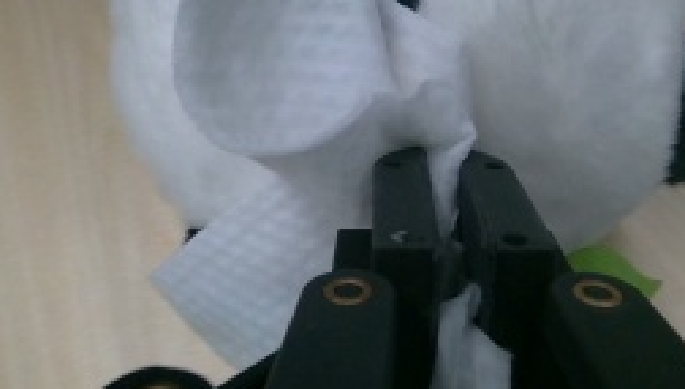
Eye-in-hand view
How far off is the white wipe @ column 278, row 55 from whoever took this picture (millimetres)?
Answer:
97
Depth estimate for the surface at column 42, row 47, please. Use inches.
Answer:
9.0
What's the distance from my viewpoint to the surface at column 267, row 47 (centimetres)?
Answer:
9.6
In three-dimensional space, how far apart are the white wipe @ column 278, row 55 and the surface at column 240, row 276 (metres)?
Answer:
0.048
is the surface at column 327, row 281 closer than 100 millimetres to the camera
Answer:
Yes.
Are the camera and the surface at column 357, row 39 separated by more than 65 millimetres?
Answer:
Yes.
